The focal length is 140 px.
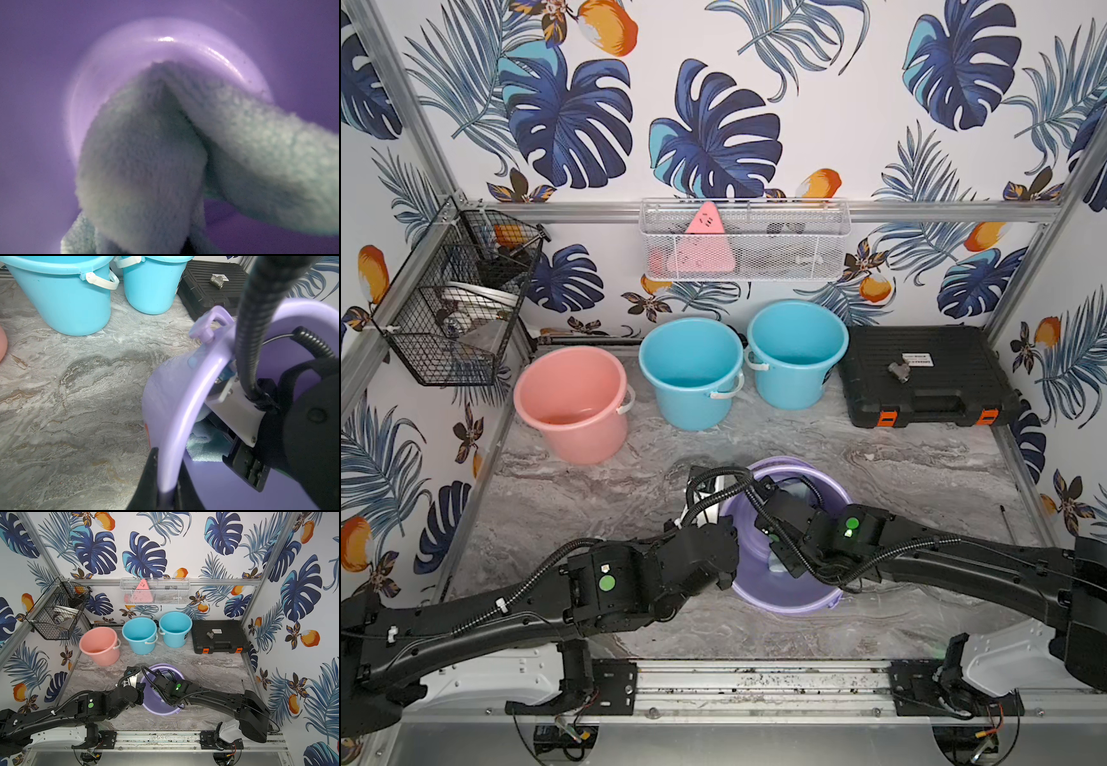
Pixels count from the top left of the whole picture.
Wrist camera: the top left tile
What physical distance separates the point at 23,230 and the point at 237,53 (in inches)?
6.45

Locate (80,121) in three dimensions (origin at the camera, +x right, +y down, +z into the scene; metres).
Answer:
(-0.065, -0.004, 0.102)

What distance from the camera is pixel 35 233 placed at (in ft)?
0.27

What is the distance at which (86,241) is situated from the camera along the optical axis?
3.29 inches

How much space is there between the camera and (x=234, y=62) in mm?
95

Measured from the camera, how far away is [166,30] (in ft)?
0.31

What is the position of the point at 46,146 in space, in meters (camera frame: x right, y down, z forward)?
(-0.082, 0.012, 0.092)

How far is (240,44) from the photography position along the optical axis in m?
0.08

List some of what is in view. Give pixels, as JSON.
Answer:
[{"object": "cloth", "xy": [144, 153]}]

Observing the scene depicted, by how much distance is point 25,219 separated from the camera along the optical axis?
8.2cm

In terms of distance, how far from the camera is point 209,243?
0.08 metres

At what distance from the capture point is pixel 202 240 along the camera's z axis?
0.252 feet
